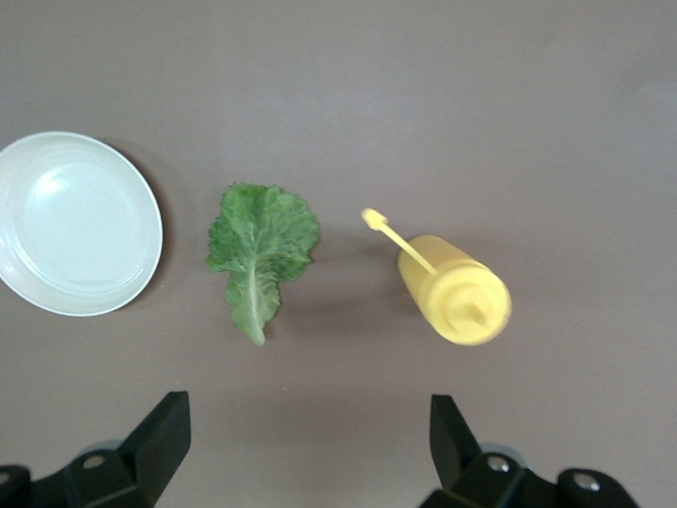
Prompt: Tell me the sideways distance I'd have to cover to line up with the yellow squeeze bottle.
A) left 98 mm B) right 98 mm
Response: B

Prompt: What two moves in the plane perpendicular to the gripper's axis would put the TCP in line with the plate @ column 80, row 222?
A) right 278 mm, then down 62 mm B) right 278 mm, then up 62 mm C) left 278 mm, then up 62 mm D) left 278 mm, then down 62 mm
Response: C

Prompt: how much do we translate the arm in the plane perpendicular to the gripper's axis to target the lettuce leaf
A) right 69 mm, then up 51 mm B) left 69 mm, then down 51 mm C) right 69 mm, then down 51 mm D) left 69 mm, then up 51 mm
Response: D

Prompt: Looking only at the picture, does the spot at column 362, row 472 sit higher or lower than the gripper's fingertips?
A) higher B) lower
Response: B

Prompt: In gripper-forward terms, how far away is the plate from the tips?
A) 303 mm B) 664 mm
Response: A

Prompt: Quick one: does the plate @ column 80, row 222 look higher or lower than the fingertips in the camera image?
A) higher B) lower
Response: A

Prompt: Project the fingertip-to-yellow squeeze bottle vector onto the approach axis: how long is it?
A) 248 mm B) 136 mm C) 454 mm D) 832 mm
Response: B

